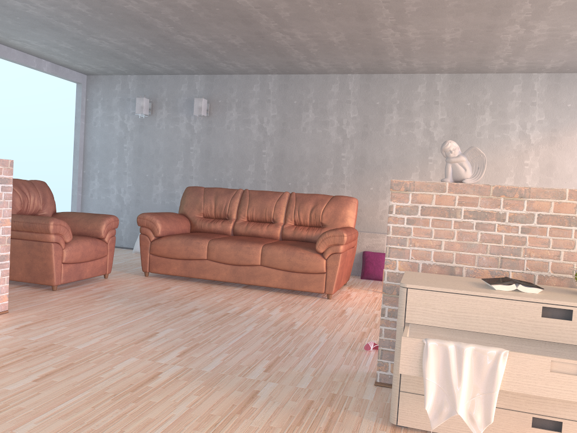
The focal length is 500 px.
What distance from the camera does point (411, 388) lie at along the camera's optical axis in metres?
2.06

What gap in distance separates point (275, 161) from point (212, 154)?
0.90 meters

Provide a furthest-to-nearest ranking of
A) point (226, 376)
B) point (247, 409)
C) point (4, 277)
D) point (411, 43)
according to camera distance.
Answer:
point (411, 43) → point (4, 277) → point (226, 376) → point (247, 409)

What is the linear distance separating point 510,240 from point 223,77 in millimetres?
5122

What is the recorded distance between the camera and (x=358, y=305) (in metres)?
4.41

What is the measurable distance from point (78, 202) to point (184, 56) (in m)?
2.89

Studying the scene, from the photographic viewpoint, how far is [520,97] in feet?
18.6

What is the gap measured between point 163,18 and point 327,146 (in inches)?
101

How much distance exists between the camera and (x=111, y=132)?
23.6 ft

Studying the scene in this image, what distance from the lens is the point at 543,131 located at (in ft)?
18.4

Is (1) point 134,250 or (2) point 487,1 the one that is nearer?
(2) point 487,1

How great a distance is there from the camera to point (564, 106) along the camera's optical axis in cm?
554

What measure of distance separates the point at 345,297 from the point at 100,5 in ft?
11.2

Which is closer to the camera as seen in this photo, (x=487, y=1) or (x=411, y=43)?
(x=487, y=1)

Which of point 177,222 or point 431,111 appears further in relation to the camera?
point 431,111

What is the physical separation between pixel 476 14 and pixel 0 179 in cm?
375

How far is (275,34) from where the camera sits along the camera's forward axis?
4834mm

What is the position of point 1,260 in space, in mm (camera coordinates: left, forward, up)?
(1945, 3386, -300)

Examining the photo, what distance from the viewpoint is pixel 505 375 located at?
5.79ft

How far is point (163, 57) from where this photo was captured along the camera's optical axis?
19.7ft

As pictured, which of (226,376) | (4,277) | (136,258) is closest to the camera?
(226,376)

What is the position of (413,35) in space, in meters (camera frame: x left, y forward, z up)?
(-1.15, 4.59, 1.66)

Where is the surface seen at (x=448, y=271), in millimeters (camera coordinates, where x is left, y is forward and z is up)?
(-783, 2448, -269)
